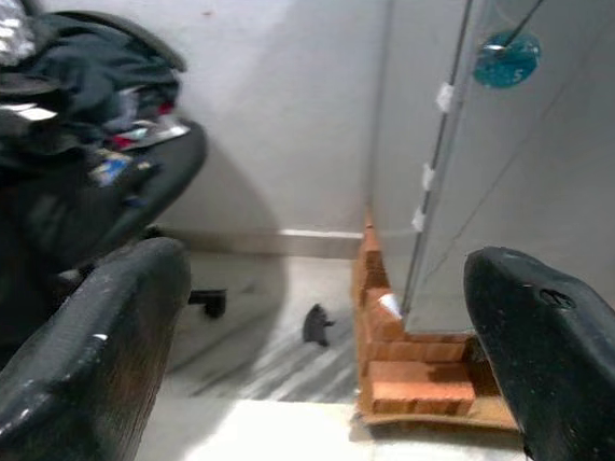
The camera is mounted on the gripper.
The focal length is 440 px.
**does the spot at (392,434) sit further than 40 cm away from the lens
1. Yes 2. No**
1

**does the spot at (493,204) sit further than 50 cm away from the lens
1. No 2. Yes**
2

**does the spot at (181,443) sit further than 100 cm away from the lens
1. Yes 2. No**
2

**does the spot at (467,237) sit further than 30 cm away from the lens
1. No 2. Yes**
2

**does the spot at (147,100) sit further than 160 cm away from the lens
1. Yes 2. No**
2

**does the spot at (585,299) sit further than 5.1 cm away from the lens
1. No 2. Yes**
2

